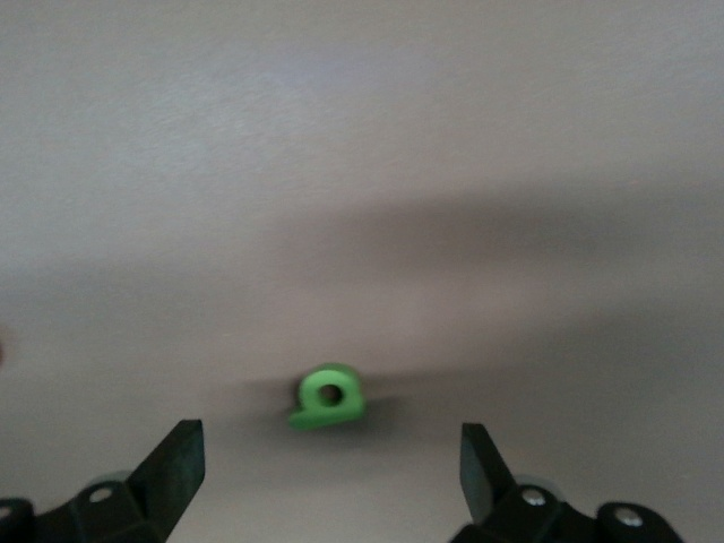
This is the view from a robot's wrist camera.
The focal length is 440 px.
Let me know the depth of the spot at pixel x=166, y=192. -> about 18 cm
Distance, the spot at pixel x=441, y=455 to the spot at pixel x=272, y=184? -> about 14 cm
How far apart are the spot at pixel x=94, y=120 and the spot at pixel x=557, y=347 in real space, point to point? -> about 21 cm
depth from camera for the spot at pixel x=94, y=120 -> about 17 cm
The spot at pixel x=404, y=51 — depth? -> about 16 cm
